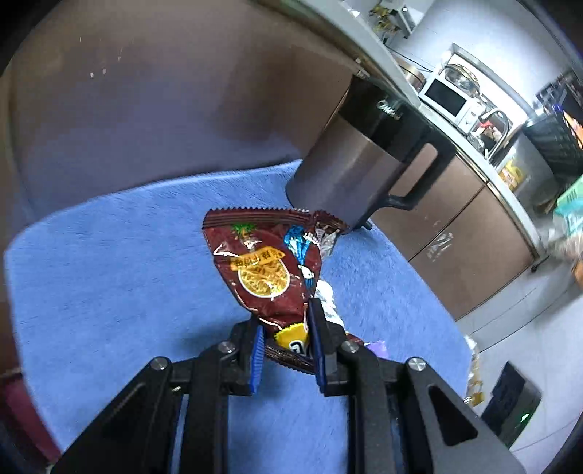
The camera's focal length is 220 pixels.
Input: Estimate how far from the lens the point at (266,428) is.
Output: 14.6 centimeters
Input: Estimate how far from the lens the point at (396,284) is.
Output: 35.5 centimeters
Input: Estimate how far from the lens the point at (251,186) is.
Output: 34.7 centimeters
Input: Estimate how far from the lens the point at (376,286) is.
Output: 32.6 centimeters
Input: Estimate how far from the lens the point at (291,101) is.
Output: 32.6 centimeters
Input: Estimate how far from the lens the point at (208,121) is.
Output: 25.7 centimeters
